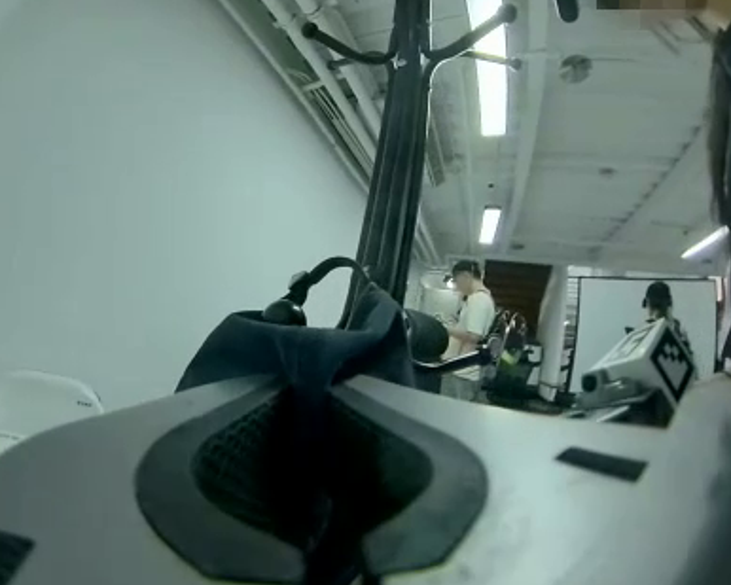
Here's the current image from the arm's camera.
<question>Could you check which is nearer to the camera, point column 436, row 245 or point column 355, row 12?</question>
<answer>Point column 355, row 12</answer>
<question>Range to the strip light at column 493, row 97 (m)?</question>
<answer>1.56 metres</answer>
<question>Does point column 440, row 216 lie farther from the camera than point column 364, row 0? (yes/no)</question>
<answer>Yes</answer>
<question>For this image, is point column 89, row 93 less than 0.31 metres away from the camera? (yes/no)</question>
<answer>No</answer>
<question>How far away from the viewer does point column 506, row 218 sit (m)?</question>
<answer>3.63 metres</answer>
<question>Work out how far the strip light at column 493, row 97 is from point column 364, row 0. Use m.</question>
<answer>1.02 metres</answer>
<question>Need depth of point column 89, row 17 from the camera. Use m.</question>
<answer>0.42 metres</answer>
<question>Estimate the real-world distance between point column 436, row 245 and point column 355, row 12. Use m.</question>
<answer>4.10 metres</answer>
